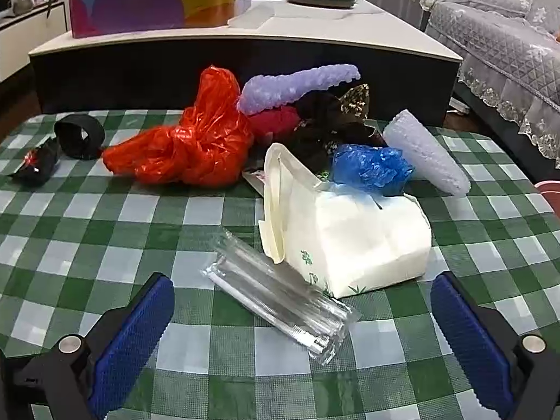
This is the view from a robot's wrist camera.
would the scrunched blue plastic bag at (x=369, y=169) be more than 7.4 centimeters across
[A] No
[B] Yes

A

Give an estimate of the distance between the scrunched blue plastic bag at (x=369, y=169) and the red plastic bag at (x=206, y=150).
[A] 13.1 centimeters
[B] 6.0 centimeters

A

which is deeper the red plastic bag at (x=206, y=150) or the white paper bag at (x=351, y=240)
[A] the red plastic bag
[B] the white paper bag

A

